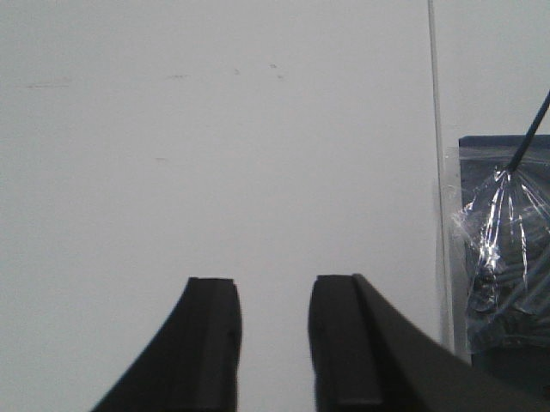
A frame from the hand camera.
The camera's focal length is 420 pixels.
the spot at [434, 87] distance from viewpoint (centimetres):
64.7
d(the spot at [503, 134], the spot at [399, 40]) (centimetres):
21.3
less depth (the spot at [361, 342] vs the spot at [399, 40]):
spot at [361, 342]
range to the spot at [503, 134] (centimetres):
63.7
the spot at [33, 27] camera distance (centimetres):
61.3
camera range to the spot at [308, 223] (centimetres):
61.6
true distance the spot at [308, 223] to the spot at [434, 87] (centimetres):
28.5
